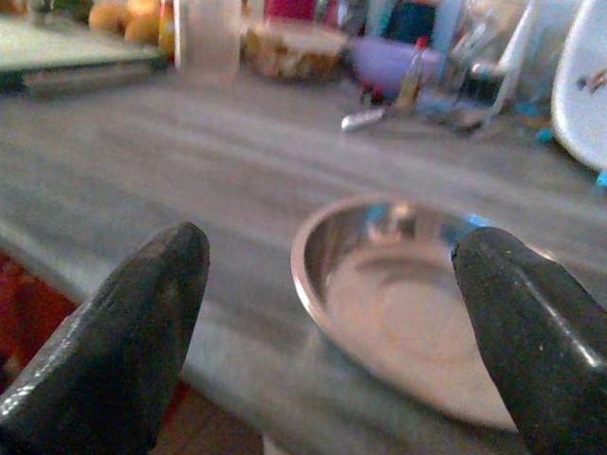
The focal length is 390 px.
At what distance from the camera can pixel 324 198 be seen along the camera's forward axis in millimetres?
265

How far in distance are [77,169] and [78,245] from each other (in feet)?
0.268

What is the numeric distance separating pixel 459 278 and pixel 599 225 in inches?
10.80

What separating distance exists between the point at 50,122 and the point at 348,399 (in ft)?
1.028

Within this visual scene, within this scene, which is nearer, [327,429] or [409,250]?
[327,429]

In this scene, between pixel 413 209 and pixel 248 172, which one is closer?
pixel 413 209

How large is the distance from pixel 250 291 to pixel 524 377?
12.6cm

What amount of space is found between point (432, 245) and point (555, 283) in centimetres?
14.6

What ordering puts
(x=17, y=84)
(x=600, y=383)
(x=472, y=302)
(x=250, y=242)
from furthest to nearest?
1. (x=17, y=84)
2. (x=250, y=242)
3. (x=472, y=302)
4. (x=600, y=383)

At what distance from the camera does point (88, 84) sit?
0.401 m

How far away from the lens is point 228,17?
45.5 centimetres

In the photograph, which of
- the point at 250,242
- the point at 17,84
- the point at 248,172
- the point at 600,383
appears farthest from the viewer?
the point at 17,84

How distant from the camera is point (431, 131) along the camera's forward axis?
1.426 feet

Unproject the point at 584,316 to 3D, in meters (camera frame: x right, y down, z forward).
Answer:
(0.047, 0.016, 0.064)

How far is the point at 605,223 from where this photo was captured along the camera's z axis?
0.300 meters

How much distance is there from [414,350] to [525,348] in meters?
0.095

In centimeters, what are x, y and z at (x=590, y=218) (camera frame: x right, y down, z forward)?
(22.8, -0.1, 30.3)

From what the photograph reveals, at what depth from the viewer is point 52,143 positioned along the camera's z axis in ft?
0.909

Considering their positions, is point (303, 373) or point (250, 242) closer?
point (303, 373)

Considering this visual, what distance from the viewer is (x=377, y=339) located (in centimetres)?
16.1

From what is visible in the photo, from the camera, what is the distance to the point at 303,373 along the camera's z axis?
0.480 feet

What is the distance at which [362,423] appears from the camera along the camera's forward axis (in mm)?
132

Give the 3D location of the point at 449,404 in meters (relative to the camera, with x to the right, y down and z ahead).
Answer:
(0.045, 0.058, 0.119)
